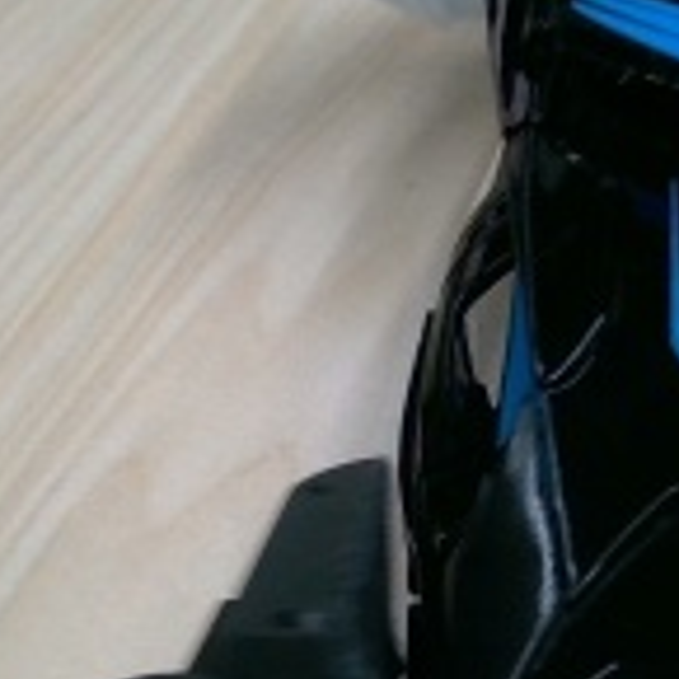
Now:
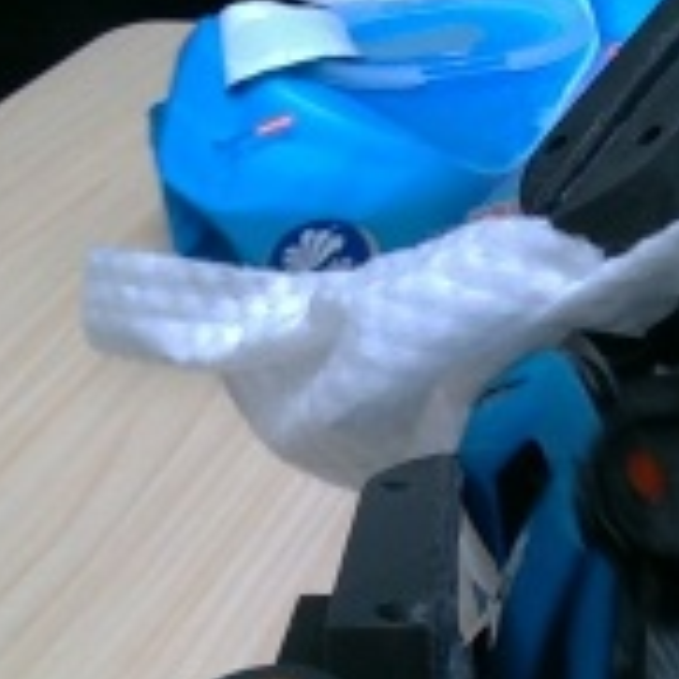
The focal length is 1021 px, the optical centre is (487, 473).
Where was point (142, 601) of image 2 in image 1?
out of view
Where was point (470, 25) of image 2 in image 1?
out of view
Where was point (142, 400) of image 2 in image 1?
out of view
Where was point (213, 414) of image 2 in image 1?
out of view
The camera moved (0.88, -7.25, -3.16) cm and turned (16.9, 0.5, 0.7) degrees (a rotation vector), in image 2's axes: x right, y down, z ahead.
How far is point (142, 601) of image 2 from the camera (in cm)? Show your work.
Same point in image 1: out of view, so can't triangulate
Estimated depth ≈ 26.6 cm
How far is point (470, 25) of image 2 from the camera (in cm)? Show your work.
Same point in image 1: out of view, so can't triangulate
Estimated depth ≈ 32.3 cm
